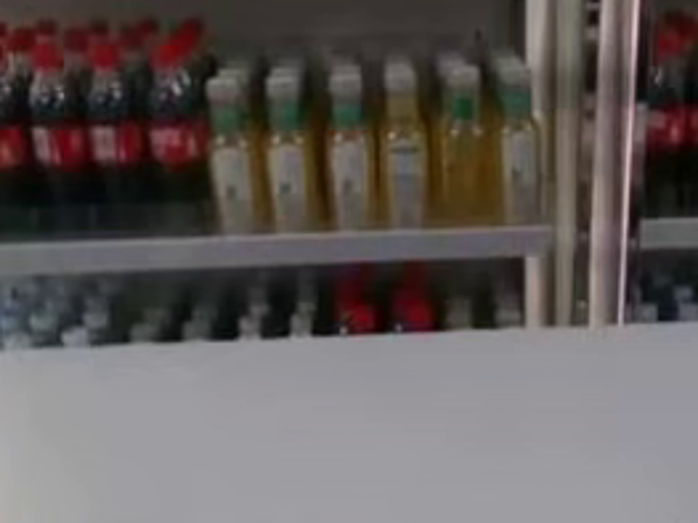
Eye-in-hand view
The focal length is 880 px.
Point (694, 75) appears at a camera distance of 110.7 centimeters.
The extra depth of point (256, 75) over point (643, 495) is 77.6 centimeters.
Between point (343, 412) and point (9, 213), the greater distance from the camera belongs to point (9, 213).
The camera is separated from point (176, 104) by 111.5 centimeters.
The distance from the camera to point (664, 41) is 109.8 centimeters.
